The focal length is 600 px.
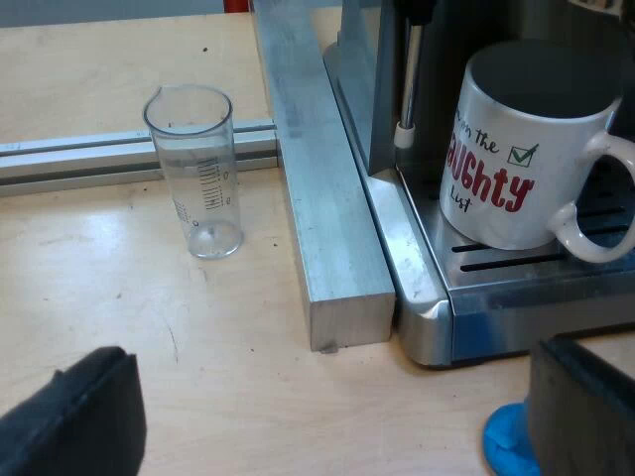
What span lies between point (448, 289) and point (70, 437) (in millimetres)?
273

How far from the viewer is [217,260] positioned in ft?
1.41

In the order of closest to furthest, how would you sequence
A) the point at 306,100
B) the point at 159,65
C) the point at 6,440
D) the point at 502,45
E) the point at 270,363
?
the point at 6,440 → the point at 502,45 → the point at 270,363 → the point at 306,100 → the point at 159,65

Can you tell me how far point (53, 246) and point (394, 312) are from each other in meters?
0.25

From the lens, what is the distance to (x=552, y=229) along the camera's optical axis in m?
0.35

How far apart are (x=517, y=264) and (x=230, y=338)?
0.18 m

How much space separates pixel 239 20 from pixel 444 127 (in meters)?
0.36

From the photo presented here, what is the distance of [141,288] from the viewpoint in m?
0.41

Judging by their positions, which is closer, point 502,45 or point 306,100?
point 502,45

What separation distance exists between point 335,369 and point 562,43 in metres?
0.23

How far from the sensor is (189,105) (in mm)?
385

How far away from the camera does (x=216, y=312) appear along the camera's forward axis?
1.311 ft

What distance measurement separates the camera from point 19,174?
1.524 feet

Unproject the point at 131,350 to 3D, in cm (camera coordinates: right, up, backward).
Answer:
(-12.2, -6.2, -38.1)

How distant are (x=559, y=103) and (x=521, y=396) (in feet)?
0.56

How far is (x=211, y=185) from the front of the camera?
37.8 centimetres

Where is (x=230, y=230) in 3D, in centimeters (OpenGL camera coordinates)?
(-6.6, 1.6, -41.8)

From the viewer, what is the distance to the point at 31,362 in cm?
37.5

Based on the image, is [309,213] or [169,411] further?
[309,213]

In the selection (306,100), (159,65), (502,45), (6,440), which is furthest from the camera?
(159,65)

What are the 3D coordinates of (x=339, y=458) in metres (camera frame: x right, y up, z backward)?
(0.008, -0.114, -0.334)

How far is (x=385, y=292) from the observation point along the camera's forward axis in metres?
0.35

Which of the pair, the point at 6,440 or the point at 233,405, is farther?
the point at 233,405
